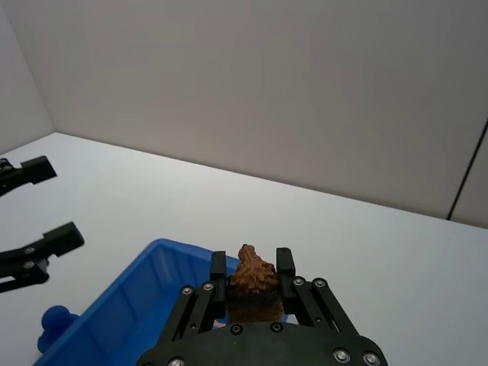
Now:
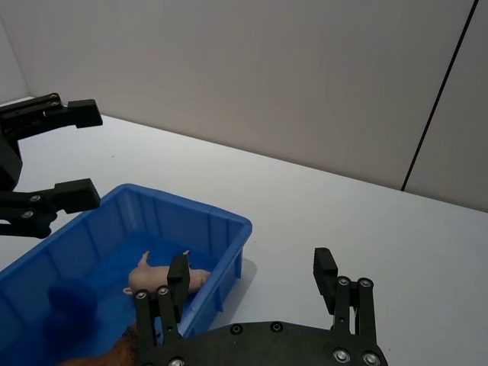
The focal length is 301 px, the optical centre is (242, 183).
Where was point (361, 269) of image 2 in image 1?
[413, 321]
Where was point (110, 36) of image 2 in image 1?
[129, 74]
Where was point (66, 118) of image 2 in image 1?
moved
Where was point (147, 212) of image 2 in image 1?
[182, 268]
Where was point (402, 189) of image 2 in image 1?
[448, 218]
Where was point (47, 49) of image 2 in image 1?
[69, 89]
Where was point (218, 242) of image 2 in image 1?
hidden
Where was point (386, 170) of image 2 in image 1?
[427, 198]
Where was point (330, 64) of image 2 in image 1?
[361, 93]
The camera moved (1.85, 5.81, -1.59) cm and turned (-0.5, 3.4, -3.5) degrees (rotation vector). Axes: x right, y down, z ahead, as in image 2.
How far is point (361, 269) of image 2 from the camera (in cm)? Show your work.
Match in image 1: (413, 321)
Lens distortion: small
Corrected for the turn = (413, 321) rotated by (0.5, -3.4, 3.5) degrees = (381, 323)
Disparity in y = 323 - 269 = 54 px
Pixels from centre = 323 - 183 = 140 px
Depth = (focal length * move down - pixels from centre * move ahead) / disparity = (301 * 5.81 - 140 * (-1.59)) / 54 = (1748.81 - (-222.6)) / 54 = 1971.41 / 54 = 36.5 cm
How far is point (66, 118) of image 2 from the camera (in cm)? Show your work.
Match in image 1: it moved, so can't triangulate
Depth ~ 21.1 cm
